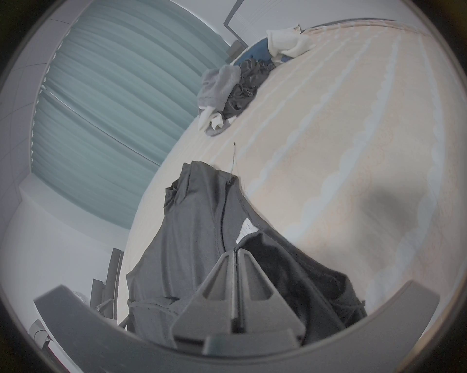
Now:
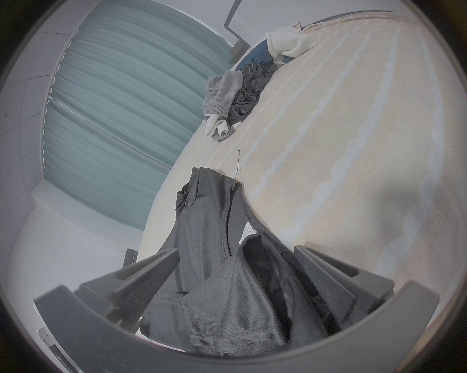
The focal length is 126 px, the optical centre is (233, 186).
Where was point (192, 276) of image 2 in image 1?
[181, 280]
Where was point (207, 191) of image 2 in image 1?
[198, 186]
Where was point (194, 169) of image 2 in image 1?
[185, 164]
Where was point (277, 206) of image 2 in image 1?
[281, 200]
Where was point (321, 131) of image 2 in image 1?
[325, 123]
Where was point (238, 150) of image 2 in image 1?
[234, 144]
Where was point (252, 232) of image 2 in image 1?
[252, 230]
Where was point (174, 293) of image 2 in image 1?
[162, 299]
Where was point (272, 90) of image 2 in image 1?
[270, 86]
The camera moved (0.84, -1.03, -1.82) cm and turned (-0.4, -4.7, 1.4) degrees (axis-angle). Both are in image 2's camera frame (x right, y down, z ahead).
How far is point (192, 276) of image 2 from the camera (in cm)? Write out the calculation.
In image 1: (181, 280)
Lens distortion: too large to triangulate
Depth by eye ≈ 19.0 cm
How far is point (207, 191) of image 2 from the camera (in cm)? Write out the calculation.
In image 1: (198, 186)
Lens distortion: small
With the camera's turn undone = (198, 186) rotated by (0.4, 4.7, -1.4) degrees = (209, 186)
Disparity in y = 186 − 191 = -5 px, too small to triangulate
Depth by eye ≈ 27.0 cm
